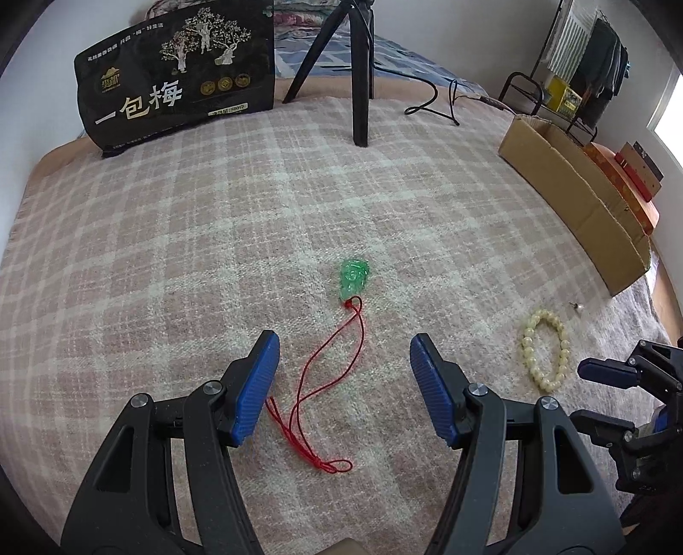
The physical width of the green pendant comes out to 0.017m.
Looking at the green pendant and the black printed bag, the camera sits closer to the green pendant.
From the lens, the plaid blanket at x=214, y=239 is about 0.157m away.
